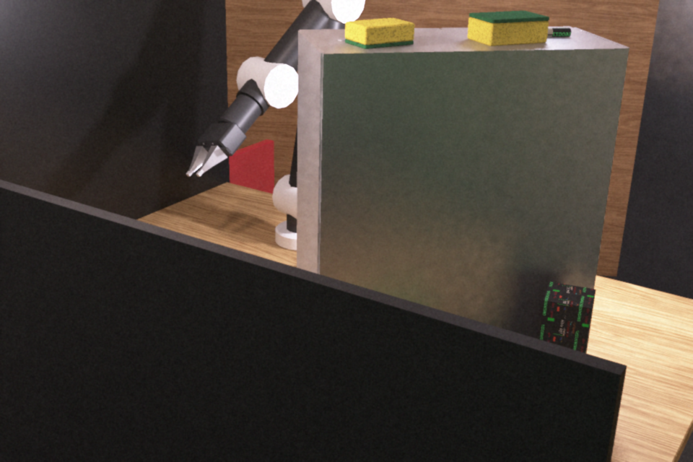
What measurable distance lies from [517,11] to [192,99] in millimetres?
1085

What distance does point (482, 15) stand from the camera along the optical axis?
138.6 cm

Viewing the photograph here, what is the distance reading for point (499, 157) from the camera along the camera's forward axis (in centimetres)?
140.4

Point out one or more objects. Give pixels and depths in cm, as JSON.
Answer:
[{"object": "sponge", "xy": [379, 33], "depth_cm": 132.1}]

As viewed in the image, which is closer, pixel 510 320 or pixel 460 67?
pixel 460 67

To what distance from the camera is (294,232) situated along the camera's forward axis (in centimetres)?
207.0

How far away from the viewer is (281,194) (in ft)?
6.74

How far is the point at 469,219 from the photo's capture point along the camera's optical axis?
1433 mm

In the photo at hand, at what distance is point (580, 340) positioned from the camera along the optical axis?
4.714 ft

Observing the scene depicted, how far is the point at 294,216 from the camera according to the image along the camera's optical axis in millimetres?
2043

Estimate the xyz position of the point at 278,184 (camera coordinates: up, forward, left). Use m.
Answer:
(0.107, 2.071, 0.157)

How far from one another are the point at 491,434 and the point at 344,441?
0.19 m

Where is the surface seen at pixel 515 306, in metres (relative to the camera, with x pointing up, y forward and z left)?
(-0.127, 1.516, -0.285)

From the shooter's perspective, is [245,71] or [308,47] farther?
[245,71]

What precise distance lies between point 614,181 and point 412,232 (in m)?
2.81

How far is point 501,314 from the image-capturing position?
151.6cm

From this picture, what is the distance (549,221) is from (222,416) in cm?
65.3

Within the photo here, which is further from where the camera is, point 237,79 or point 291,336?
point 237,79
